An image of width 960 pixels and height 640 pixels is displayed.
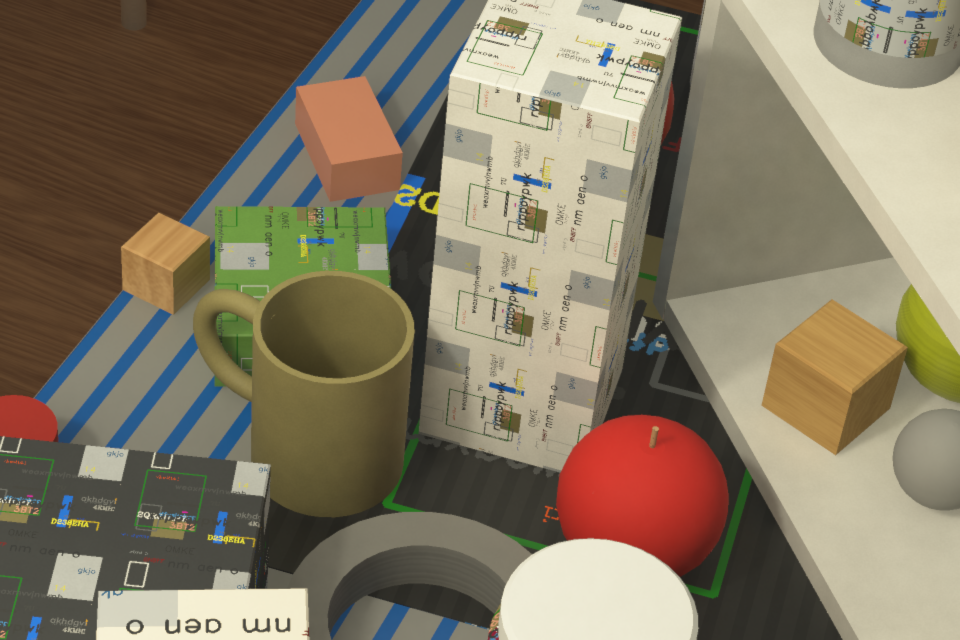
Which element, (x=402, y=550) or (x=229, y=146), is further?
(x=229, y=146)

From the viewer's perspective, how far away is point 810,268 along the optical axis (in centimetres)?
111.1

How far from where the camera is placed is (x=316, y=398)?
94.9cm

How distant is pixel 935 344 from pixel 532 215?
20.4 centimetres

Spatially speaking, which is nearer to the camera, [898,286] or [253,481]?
[253,481]

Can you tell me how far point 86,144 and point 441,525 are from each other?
1603 millimetres

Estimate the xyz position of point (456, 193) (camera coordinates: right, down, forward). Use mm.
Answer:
(-9, -50, 937)

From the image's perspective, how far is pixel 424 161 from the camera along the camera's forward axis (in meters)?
1.168

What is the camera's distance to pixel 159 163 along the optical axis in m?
2.486

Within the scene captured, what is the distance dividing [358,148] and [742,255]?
19.1cm

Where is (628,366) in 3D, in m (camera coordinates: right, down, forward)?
(0.067, 0.021, 1.077)

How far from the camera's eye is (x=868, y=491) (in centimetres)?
101.7

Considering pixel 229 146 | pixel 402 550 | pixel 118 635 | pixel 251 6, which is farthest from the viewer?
pixel 251 6

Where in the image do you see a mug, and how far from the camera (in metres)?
(314, 418), 0.957 metres

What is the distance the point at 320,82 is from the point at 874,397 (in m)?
0.344

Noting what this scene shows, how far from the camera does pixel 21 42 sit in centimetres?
261.2

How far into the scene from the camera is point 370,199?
1.146 m

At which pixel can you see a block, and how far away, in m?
(348, 138), 1.140 m

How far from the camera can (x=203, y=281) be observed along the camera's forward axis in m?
1.091
